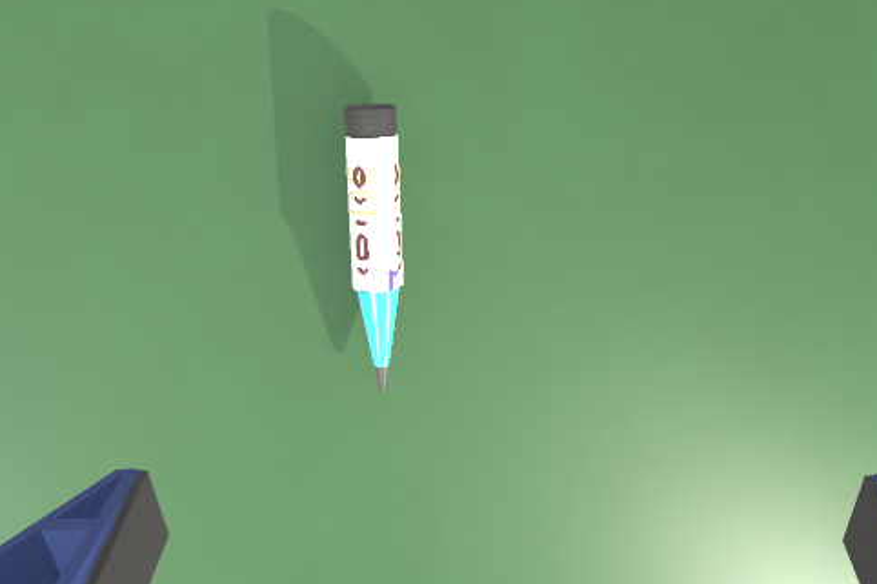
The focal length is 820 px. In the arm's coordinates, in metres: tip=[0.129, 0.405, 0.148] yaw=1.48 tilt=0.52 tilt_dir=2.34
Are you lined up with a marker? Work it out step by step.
Marker: pixel (375, 222)
Going straight down, the gripper lands at: (325, 241)
Error right in the image: about 0.015 m
Error up in the image: about 0.010 m
Image right, in the arm's axes = (cos(yaw), sin(yaw)) = (cos(1.48), sin(1.48)) = (0.091, 0.996)
Image up, in the arm's axes = (-sin(yaw), cos(yaw)) = (-0.996, 0.091)
Move = error right * image right + error up * image up = 0.015 * (0.091, 0.996) + 0.010 * (-0.996, 0.091) = (-0.009, 0.016) m
New position = tip + move = (0.129, 0.405) + (-0.009, 0.016) = (0.120, 0.421) m
Length of the move = sqrt((-0.009)^2 + 0.016^2) = 0.018 m
Lined up (within 0.02 m)? 0.018 < 0.02, so yes
